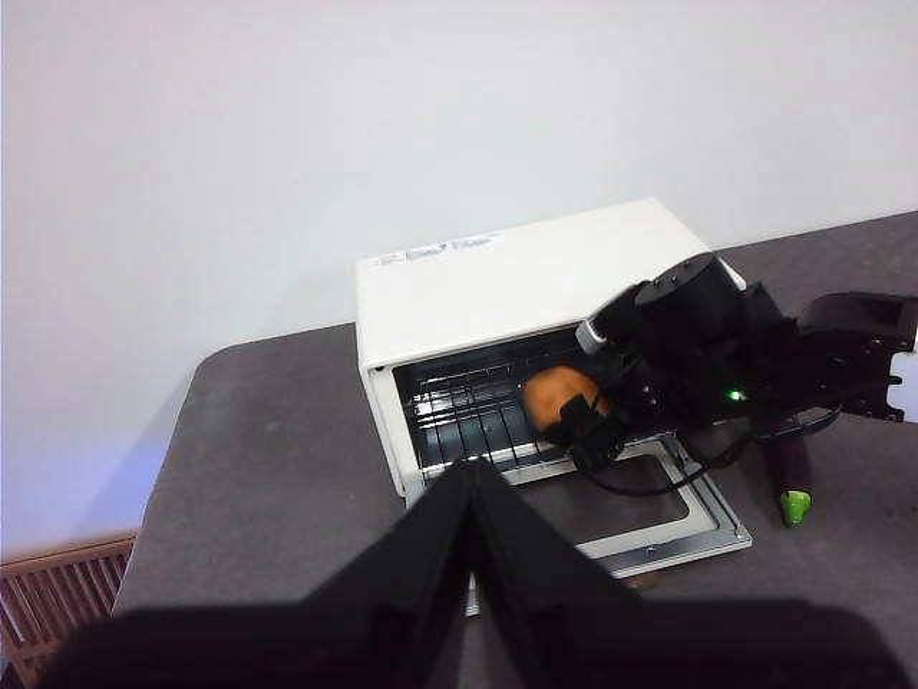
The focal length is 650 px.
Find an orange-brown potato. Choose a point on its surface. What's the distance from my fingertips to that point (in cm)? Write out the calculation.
Where the fingertips would meet: pixel (474, 501), depth ≈ 12.3 cm
Orange-brown potato: pixel (550, 388), depth ≈ 60.7 cm
Ahead = object depth - fingertip depth = 60.7 - 12.3 = 48.4 cm
Right of the fingertips ≈ 7.4 cm
Down from the fingertips ≈ 1.0 cm
Straight-line distance = √(ahead² + right² + down²) = √(48.4² + 7.4² + 1.0²) = 49.0 cm
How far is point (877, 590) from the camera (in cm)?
54.8
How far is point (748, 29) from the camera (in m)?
0.84
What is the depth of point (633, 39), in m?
0.83
